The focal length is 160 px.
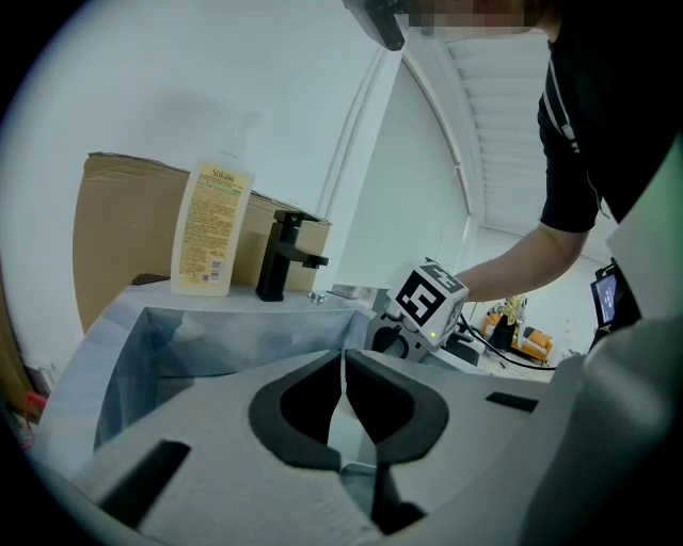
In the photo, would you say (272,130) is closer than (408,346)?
No

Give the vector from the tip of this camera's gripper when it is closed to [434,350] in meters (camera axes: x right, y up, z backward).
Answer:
(0.119, -0.054, -0.079)

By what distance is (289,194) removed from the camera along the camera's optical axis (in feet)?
1.252

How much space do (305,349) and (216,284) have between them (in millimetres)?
223

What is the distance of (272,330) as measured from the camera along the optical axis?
0.862ft

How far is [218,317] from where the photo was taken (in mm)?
196

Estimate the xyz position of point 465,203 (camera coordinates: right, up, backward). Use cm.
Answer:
(226.0, 124.4, -237.3)

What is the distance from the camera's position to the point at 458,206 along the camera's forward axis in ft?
6.706

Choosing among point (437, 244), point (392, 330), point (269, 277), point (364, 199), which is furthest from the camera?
point (437, 244)

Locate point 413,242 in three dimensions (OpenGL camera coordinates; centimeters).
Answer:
(61.0, 24.5, -128.5)

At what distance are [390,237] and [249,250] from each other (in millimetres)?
902

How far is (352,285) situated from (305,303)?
0.601 meters

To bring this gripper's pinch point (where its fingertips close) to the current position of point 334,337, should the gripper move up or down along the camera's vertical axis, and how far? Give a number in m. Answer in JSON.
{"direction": "down", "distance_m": 0.108}

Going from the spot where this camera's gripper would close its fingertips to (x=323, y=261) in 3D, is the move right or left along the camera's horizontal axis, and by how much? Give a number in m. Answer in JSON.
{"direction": "left", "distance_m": 0.031}

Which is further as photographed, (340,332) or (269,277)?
(340,332)

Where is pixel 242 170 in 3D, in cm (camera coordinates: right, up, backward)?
(-14.7, 15.1, -19.5)

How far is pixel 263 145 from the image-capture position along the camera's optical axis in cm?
29.9

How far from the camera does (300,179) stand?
0.387 meters

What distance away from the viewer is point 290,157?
0.351 metres

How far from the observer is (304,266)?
0.214m

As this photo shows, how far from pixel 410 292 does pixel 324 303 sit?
22.8 cm

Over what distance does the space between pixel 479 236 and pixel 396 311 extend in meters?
4.431

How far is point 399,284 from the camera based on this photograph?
20.5cm

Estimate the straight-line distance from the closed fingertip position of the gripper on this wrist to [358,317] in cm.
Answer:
28.8

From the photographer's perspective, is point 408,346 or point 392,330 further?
point 392,330

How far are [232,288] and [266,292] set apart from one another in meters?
0.074

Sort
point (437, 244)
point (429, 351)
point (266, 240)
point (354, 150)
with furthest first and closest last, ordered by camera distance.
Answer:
point (437, 244) > point (354, 150) > point (266, 240) > point (429, 351)
